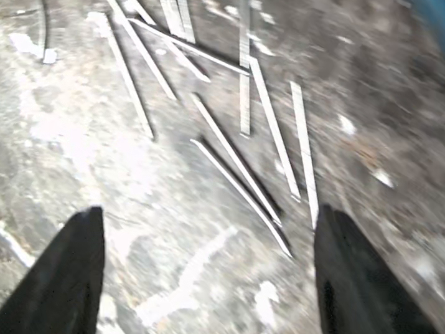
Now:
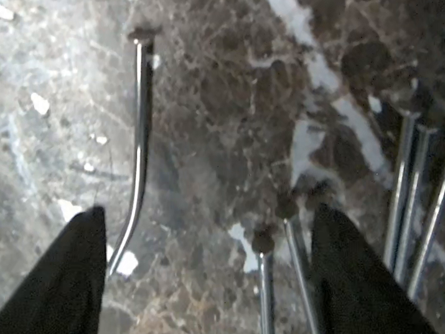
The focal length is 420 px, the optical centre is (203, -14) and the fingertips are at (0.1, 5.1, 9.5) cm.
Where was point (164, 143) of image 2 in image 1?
out of view
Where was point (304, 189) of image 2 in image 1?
out of view
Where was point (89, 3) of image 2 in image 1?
out of view
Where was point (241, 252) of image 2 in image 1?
[97, 26]
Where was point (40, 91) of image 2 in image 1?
out of view
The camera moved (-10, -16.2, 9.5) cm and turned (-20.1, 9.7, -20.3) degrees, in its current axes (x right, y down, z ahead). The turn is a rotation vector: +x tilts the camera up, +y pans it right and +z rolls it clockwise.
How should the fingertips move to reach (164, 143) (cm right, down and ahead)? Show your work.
Match in image 1: out of view, so can't triangulate
Depth ≈ 11.8 cm
Right of the camera ≈ -1.1 cm
Down from the camera ≈ 4.1 cm
From the fingertips = (right, down, depth) − fingertips = (-1.1, 4.1, 11.8) − (0.1, 5.1, 9.5) = (-1.2, -1.0, 2.3) cm
Between the fingers? no
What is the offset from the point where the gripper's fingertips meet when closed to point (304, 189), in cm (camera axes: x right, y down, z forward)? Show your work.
Match in image 1: out of view, so can't triangulate
Depth ≈ 12.0 cm
Right of the camera ≈ 2.9 cm
Down from the camera ≈ 5.4 cm
From the fingertips = (right, down, depth) − fingertips = (2.9, 5.4, 12.0) − (0.1, 5.1, 9.5) = (2.8, 0.3, 2.5) cm
Between the fingers? no
